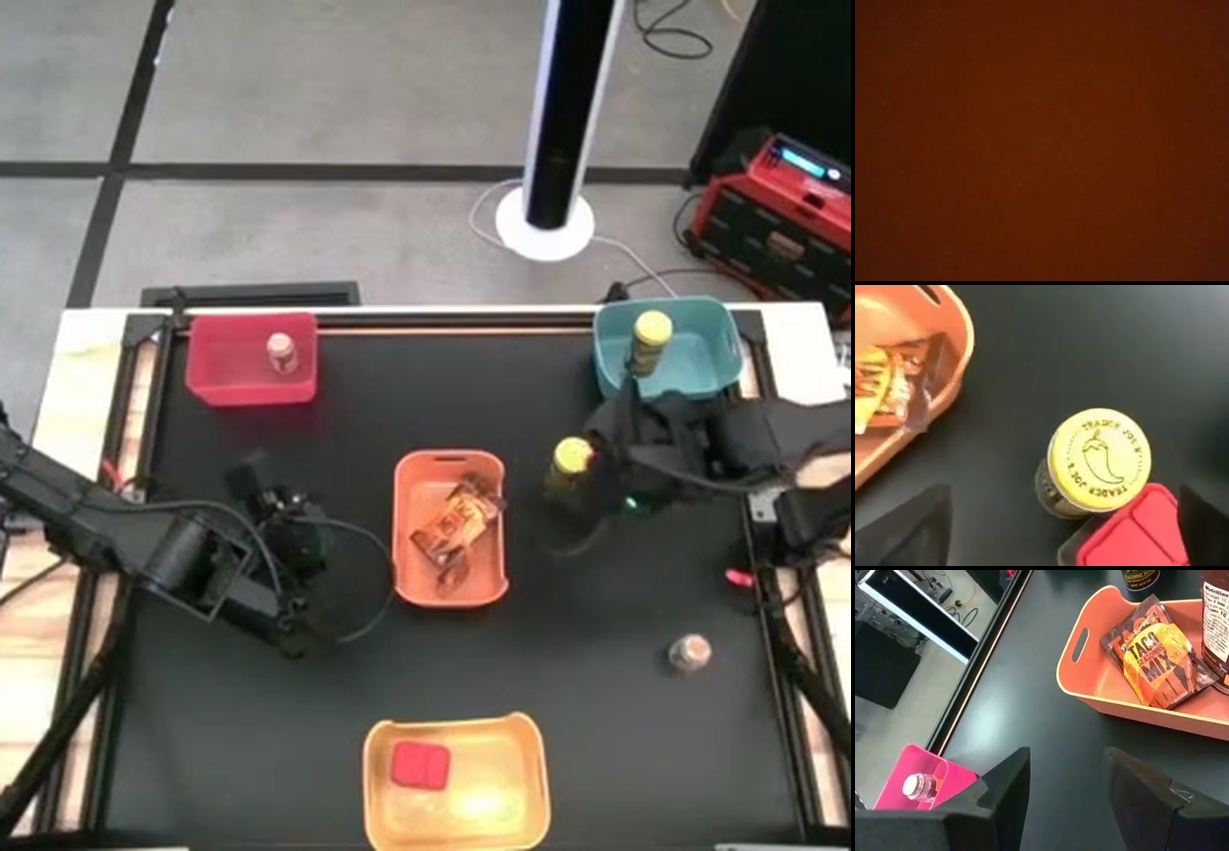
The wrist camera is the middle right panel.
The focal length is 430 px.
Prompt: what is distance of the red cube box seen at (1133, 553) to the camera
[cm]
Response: About 22 cm.

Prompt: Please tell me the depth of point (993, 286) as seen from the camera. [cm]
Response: About 35 cm.

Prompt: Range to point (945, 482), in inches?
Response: About 12 in.

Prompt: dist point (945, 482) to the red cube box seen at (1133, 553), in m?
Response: About 0.14 m.

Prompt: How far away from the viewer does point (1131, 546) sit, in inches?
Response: About 9 in.

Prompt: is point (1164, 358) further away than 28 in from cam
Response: Nope.

